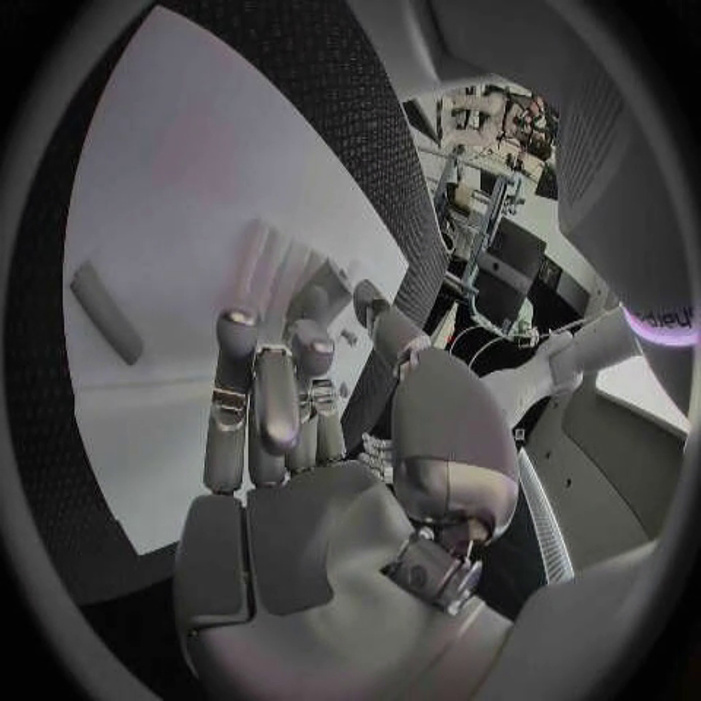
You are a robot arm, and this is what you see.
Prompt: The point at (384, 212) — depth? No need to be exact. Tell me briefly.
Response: Around 21 cm.

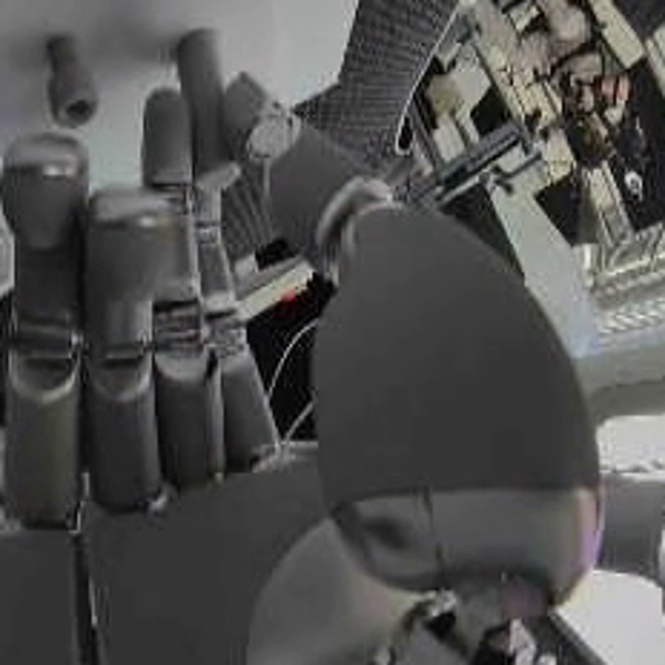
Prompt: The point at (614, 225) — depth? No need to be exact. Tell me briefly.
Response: Around 297 cm.

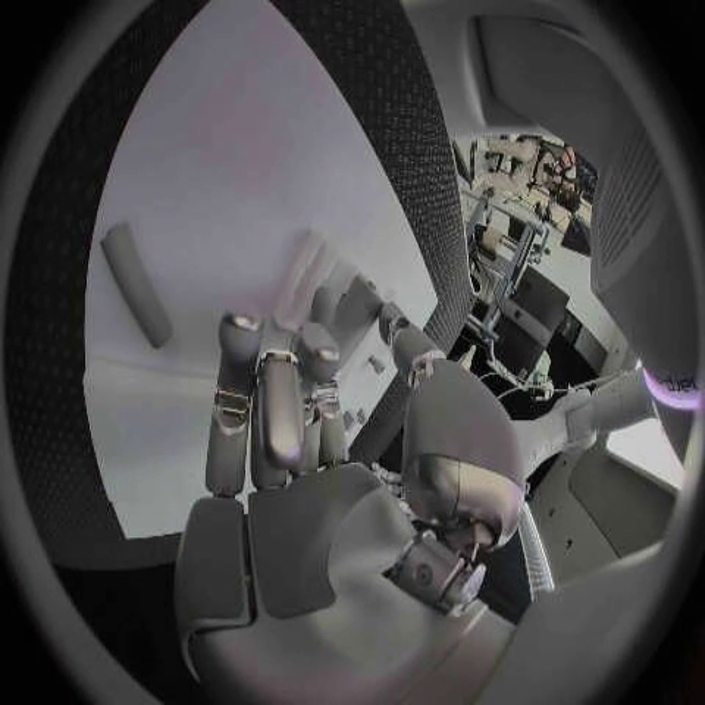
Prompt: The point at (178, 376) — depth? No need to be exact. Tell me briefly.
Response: Around 10 cm.

